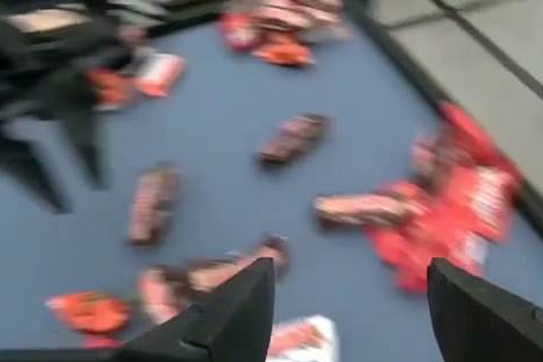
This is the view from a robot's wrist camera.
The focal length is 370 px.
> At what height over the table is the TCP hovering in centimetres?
21.8
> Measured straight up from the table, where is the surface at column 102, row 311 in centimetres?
2.8
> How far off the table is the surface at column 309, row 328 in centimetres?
2.6
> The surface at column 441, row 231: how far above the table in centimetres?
2.7
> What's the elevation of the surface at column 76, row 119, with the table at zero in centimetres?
14.8
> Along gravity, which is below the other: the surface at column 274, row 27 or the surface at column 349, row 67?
surface at column 349, row 67
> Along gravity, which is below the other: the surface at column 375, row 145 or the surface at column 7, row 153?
surface at column 375, row 145
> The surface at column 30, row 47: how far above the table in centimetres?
18.3
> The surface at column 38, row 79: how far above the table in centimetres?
17.0
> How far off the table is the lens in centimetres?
32.0
